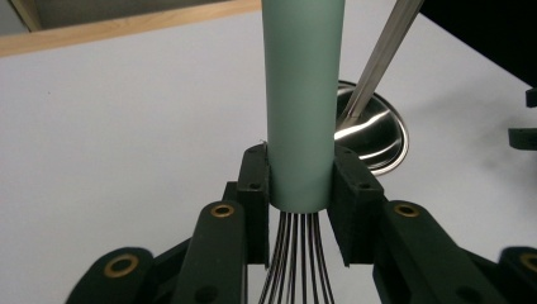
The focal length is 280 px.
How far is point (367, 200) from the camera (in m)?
0.075
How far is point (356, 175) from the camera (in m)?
0.083
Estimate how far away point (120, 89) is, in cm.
31.4
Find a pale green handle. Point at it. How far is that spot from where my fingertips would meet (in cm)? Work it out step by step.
Where the fingertips would meet: pixel (292, 170), depth ~ 11.4 cm
Pale green handle: pixel (303, 22), depth ~ 7.3 cm
Ahead = object depth - fingertip depth = 7.3 - 11.4 = -4.1 cm
Right of the fingertips ~ 0.0 cm
Down from the fingertips ~ -4.2 cm
Total distance = sqrt(ahead**2 + right**2 + down**2) = sqrt((-4.1)**2 + 0.0**2 + (-4.2)**2) = 5.9 cm
